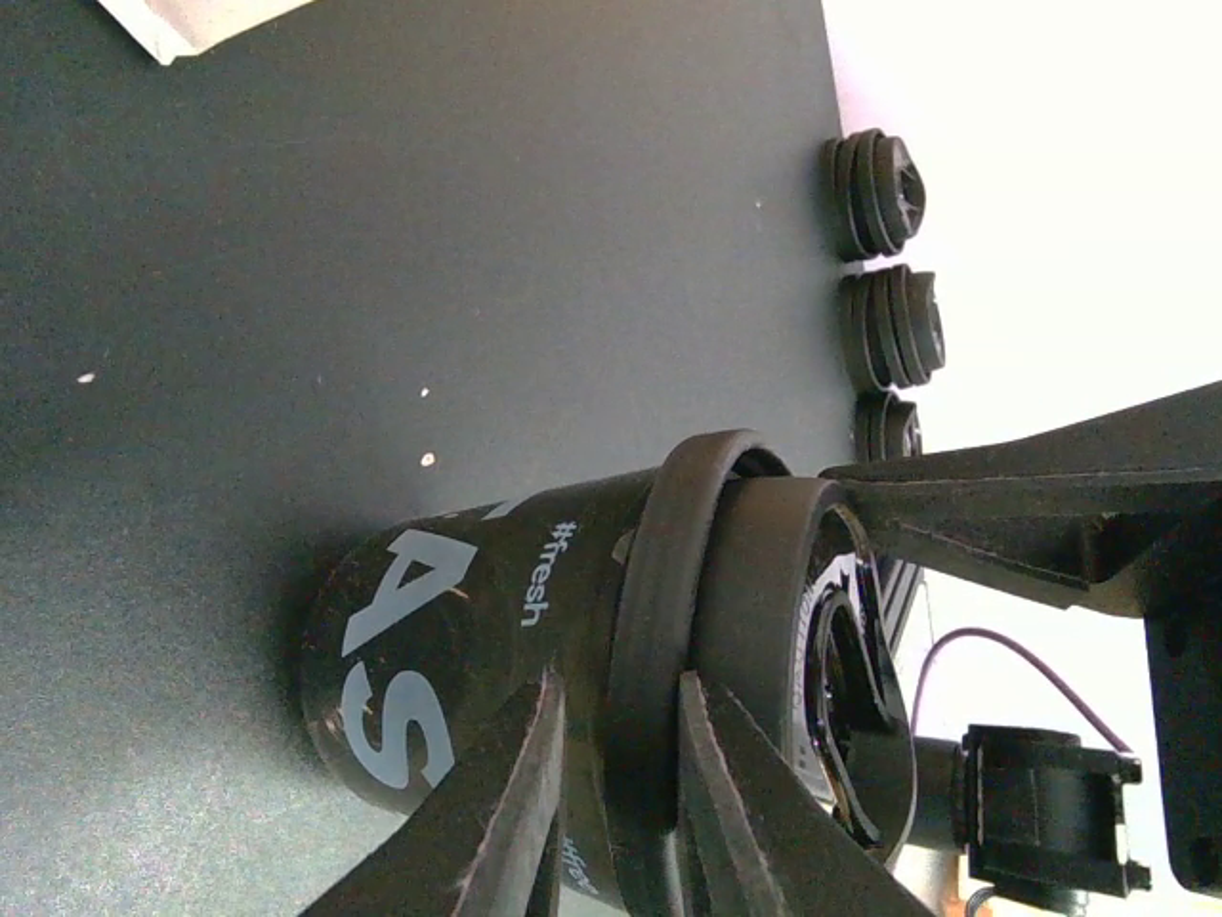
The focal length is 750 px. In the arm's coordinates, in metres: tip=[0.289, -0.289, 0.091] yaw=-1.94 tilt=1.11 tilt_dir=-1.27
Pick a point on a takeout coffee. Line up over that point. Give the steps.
Takeout coffee: pixel (480, 612)
Where the gripper would land: (497, 706)
Gap right in the picture ≈ 0.007 m (as if seen from straight overhead; perspective puts the point's pixel left of the landing spot)
Gap up in the picture ≈ 0.013 m
Picture right, in the arm's axes = (cos(yaw), sin(yaw)) = (cos(-1.94), sin(-1.94)) = (-0.361, -0.933)
Picture up, in the arm's axes = (-sin(yaw), cos(yaw)) = (0.933, -0.361)
Move = gap right × picture right + gap up × picture up = 0.007 × (-0.361, -0.933) + 0.013 × (0.933, -0.361) = (0.010, -0.011) m
Target = tip + move = (0.289, -0.289) + (0.010, -0.011) = (0.299, -0.300) m
Length of the move = √(0.010² + (-0.011)²) = 0.015 m
Lined up already (within 0.02 m)? 0.015 < 0.02, so yes
